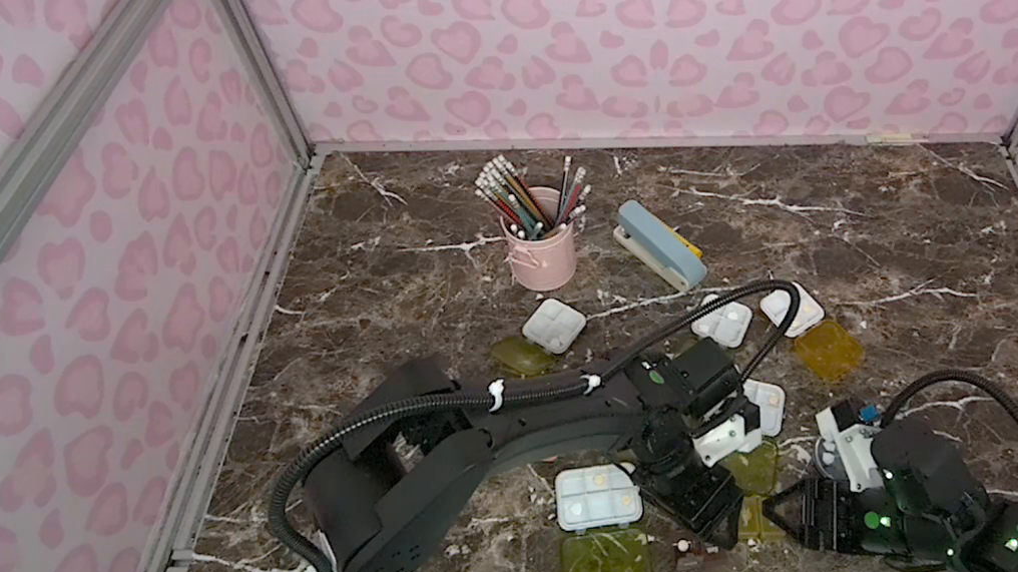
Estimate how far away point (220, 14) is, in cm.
103.6
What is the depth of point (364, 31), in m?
1.107
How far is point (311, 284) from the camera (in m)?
1.075
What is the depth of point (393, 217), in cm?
114.7
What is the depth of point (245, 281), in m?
1.123
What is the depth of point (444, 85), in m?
1.187
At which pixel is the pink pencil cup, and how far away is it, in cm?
(543, 249), 98.8 cm
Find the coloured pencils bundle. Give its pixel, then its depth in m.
(529, 215), 1.021 m
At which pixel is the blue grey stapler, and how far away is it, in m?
(653, 239), 1.052 m
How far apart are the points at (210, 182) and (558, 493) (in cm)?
63.6
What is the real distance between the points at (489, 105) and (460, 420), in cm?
78.9
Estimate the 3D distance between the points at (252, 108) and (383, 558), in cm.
88.3
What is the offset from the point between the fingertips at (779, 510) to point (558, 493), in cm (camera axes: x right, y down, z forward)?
-24.2, 0.5, 6.0
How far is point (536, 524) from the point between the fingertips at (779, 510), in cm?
27.3
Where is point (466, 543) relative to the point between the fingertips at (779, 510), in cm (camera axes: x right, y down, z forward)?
-34.3, 5.1, 3.5
